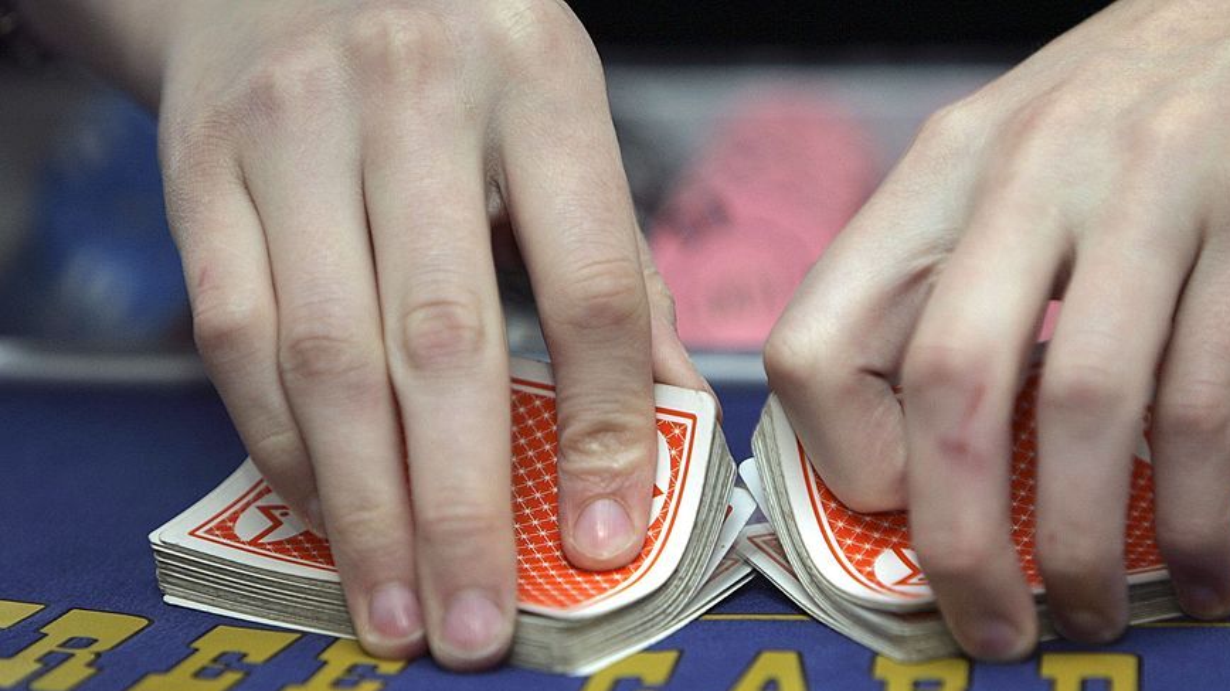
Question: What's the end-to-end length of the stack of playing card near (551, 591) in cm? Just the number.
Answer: 8.2

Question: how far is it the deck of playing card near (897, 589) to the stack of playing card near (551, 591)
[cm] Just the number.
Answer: 4.6

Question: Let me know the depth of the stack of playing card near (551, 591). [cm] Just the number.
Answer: 29.0

